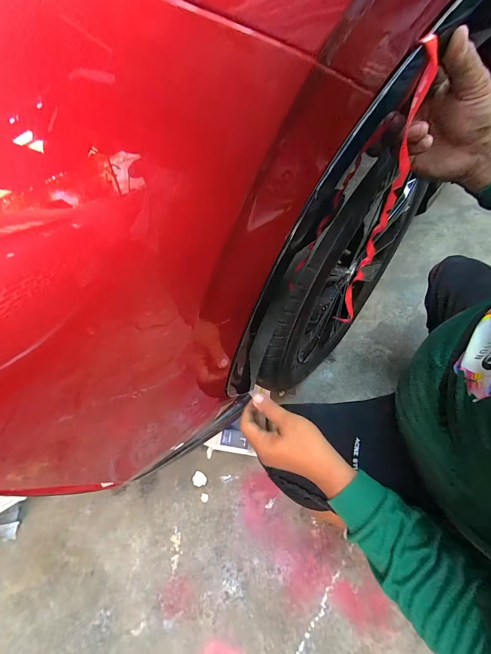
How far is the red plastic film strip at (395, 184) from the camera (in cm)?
35.0
